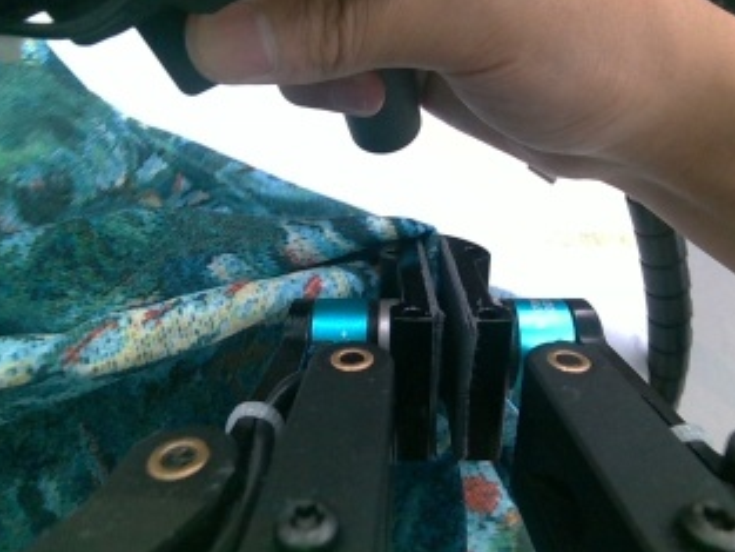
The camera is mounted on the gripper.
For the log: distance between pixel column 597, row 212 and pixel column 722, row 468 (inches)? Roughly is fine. Just about 10 inches.
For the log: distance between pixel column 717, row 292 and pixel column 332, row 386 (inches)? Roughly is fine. Just about 12 inches.
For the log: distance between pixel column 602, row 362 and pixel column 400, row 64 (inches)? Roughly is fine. Just about 3 inches.
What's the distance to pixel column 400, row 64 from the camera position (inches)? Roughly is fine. The depth is 4 inches.
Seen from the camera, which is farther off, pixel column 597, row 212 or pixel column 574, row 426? pixel column 597, row 212
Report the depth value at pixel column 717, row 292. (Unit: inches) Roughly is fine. I'd say 11 inches.
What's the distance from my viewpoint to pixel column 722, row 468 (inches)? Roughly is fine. Maybe 2 inches.
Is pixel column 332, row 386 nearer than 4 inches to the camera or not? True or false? True.
